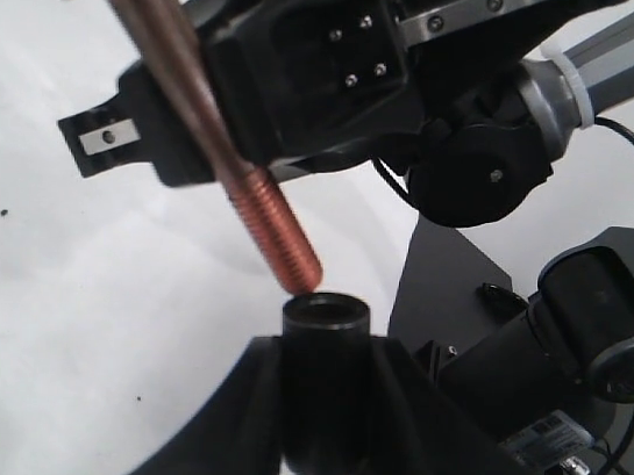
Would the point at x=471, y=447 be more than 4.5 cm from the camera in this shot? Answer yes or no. Yes.
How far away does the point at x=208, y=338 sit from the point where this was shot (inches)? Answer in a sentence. Looking through the camera, the point at x=208, y=338 is about 12.9 in away.
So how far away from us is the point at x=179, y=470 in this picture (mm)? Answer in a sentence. The point at x=179, y=470 lies at roughly 71 mm from the camera.
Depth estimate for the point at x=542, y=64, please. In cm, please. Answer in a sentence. The distance from the camera to the point at x=542, y=64 is 25.8 cm.
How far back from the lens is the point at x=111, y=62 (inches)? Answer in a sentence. In this image, the depth of the point at x=111, y=62 is roughly 18.1 in.
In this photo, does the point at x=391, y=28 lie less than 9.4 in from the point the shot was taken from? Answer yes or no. Yes.
